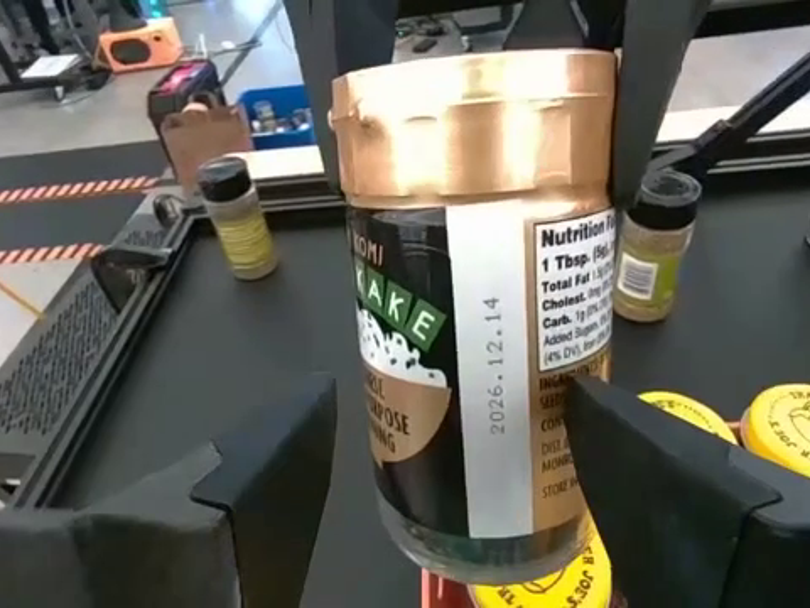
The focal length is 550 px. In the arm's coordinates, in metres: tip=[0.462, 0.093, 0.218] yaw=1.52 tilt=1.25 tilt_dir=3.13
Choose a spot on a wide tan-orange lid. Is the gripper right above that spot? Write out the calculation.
Wide tan-orange lid: pixel (475, 127)
Going straight down, the gripper lands at: (453, 405)
Error right in the image ≈ 0.010 m
Error up in the image ≈ 0.020 m
Image right, in the arm's axes = (cos(yaw), sin(yaw)) = (cos(1.52), sin(1.52)) = (0.051, 0.999)
Image up, in the arm's axes = (-sin(yaw), cos(yaw)) = (-0.999, 0.051)
Move = error right × image right + error up × image up = 0.010 × (0.051, 0.999) + 0.020 × (-0.999, 0.051) = (-0.019, 0.011) m
Goal = tip + move = (0.462, 0.093) + (-0.019, 0.011) = (0.443, 0.104) m
Length of the move = √((-0.019)² + 0.011²) = 0.022 m
Lined up (within 0.02 m)? 0.022 ≥ 0.02, so no
